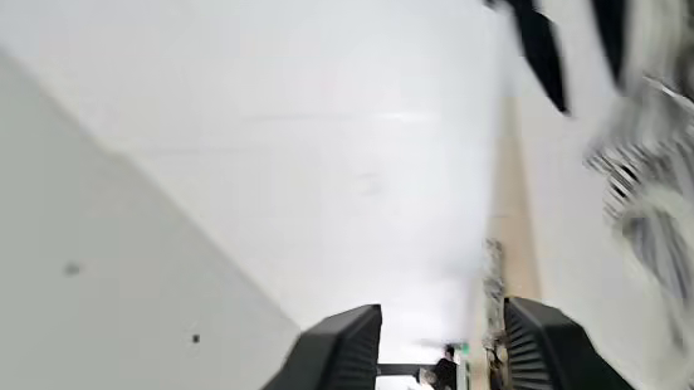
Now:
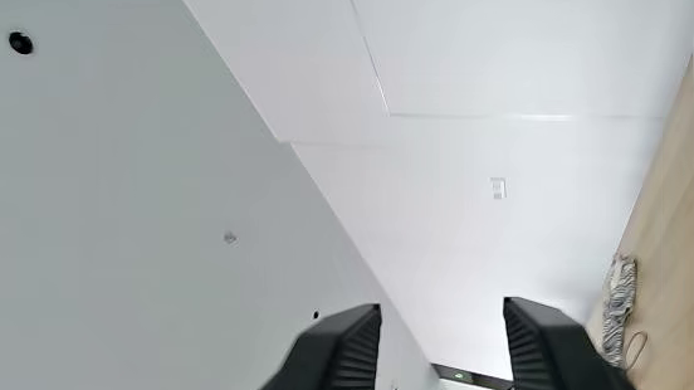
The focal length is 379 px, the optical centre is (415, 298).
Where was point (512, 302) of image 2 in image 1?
on the gripper
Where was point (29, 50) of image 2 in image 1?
out of view
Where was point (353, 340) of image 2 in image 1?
on the gripper
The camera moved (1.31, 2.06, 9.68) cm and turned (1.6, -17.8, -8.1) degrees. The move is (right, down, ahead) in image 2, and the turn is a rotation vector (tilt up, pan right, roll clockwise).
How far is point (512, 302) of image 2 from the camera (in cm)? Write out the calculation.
Same point in image 1: it moves with the camera, so can't triangulate
Estimated depth ≈ 9.1 cm
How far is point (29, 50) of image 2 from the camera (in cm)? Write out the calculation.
Same point in image 1: out of view, so can't triangulate
Estimated depth ≈ 85.8 cm
